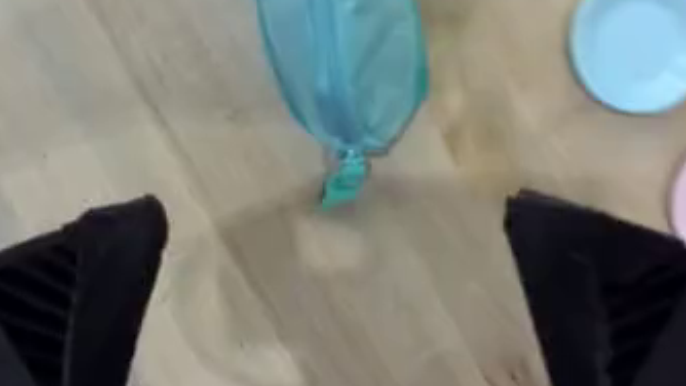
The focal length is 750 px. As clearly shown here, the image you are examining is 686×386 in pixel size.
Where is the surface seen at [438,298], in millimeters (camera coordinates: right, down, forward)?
(55, 61, 437)

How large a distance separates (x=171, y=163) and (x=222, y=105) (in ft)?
0.143

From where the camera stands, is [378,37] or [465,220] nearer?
[378,37]

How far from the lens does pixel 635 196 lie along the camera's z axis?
43.6cm

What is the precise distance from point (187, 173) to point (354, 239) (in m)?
0.101

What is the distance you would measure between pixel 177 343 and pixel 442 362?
0.153 meters

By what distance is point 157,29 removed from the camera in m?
0.412

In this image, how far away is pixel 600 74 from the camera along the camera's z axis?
1.360 ft

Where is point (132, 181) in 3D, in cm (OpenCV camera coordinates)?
(-11.8, -0.7, 42.1)

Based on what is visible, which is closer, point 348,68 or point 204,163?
point 348,68

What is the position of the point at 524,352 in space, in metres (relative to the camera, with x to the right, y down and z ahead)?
(0.106, 0.093, 0.444)

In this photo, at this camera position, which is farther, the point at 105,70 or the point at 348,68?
the point at 105,70

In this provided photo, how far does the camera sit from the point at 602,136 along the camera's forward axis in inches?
16.96

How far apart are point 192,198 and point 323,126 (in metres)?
0.108

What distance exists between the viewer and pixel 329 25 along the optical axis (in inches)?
12.89

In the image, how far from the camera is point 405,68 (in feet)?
1.210

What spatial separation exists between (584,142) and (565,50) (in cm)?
5.4

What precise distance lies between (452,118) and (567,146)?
0.224 feet

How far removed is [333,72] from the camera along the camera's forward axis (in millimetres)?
330

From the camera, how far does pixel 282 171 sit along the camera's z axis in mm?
424

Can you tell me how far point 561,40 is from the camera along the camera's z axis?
1.388ft
